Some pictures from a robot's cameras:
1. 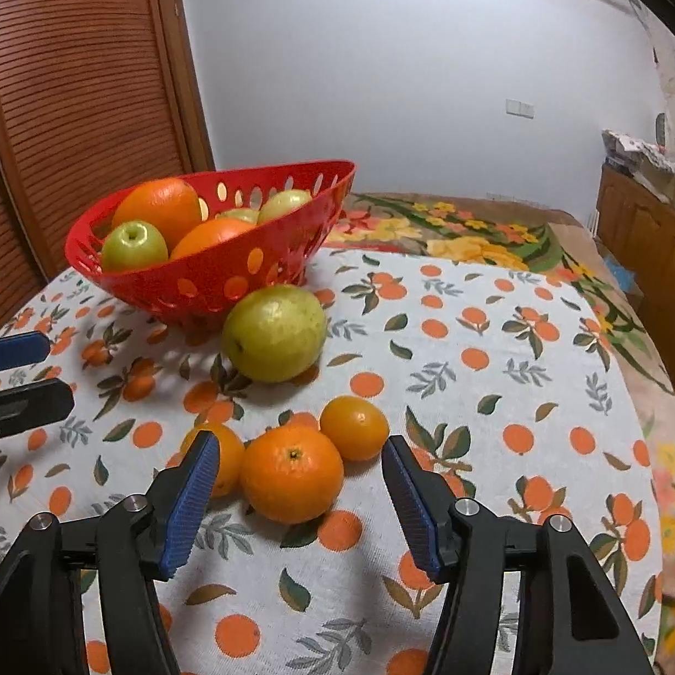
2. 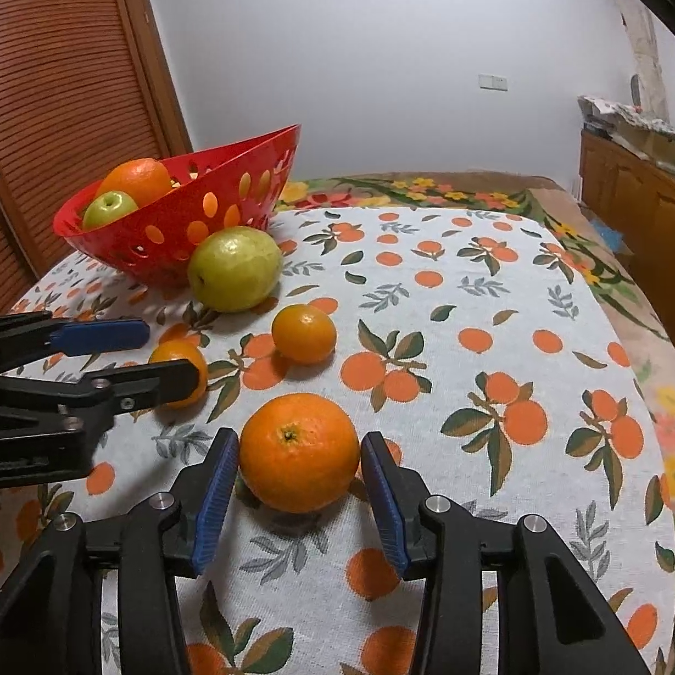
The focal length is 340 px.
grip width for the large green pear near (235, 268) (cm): 6.4
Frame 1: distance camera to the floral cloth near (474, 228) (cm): 98.0
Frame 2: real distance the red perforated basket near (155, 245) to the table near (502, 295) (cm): 24.2
